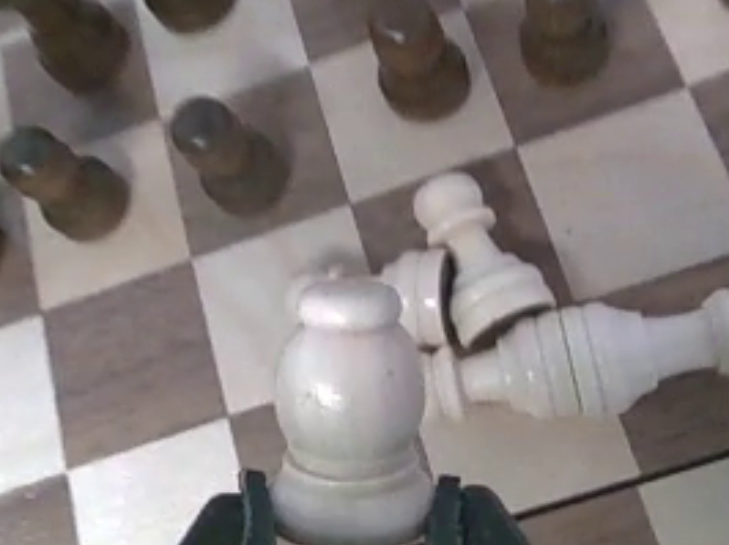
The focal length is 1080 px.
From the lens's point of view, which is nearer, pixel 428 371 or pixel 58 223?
pixel 428 371

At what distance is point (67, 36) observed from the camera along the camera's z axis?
19.6cm

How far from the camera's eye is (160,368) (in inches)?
7.46

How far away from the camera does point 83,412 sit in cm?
19.1

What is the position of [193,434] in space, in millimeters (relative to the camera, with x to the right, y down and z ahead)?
(-29, 27, 185)

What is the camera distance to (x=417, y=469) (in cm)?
9.0

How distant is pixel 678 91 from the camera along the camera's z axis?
183 millimetres

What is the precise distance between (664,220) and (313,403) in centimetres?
10.7

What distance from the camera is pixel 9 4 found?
7.20 inches

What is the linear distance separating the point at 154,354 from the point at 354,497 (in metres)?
0.110

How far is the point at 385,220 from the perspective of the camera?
0.188m

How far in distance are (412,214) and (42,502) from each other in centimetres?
8.1

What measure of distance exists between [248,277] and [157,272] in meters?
0.017

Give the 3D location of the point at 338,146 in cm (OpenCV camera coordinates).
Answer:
(-0.5, -2.3, 19.4)

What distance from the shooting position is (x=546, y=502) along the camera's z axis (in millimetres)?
170

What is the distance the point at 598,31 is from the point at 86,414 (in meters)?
0.111

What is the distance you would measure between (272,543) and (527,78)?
0.417 feet

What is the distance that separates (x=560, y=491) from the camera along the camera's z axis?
170 mm

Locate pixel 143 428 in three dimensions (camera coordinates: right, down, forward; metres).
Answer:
(-0.038, 0.027, 0.187)
